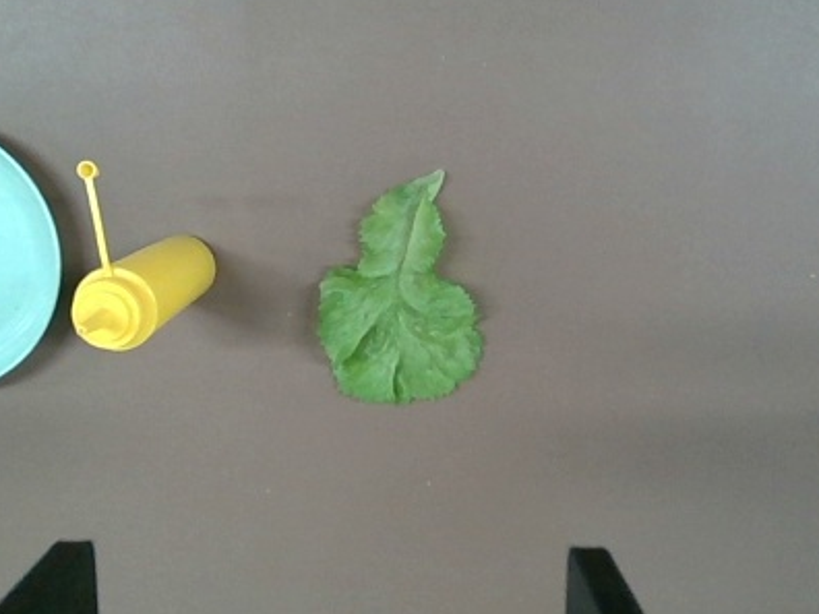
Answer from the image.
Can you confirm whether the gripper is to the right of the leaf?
No.
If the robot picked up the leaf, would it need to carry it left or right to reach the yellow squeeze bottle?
Left.
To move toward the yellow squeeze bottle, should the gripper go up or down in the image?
Up.
